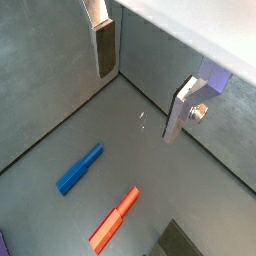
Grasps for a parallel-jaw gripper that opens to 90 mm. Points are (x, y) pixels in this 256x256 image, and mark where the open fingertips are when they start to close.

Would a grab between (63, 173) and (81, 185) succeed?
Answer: Yes

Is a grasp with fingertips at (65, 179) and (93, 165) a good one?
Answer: No

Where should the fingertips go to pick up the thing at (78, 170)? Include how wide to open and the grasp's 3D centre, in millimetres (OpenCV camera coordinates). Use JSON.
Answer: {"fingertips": [[71, 160], [87, 185]], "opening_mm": 55, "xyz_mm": [-89, 63, 306]}

